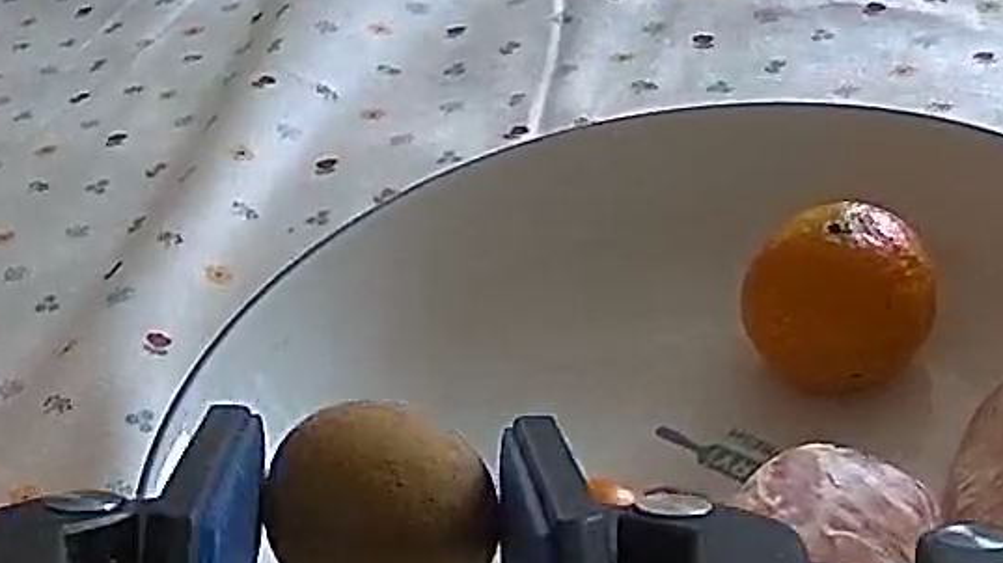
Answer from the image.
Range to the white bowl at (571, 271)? Roughly 0.305 m
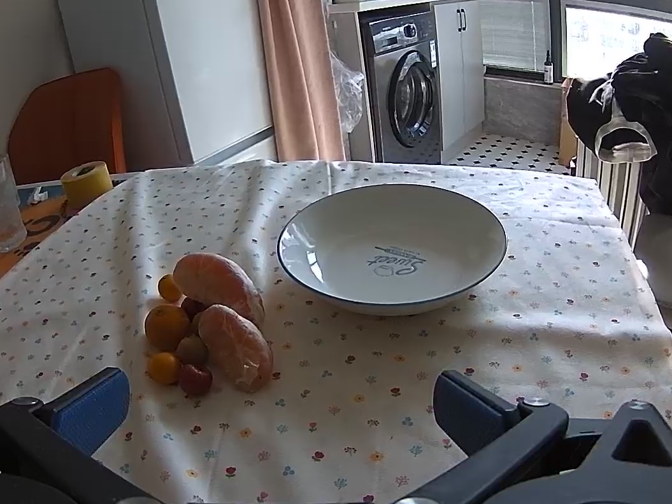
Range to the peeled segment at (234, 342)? Roughly 0.346 m
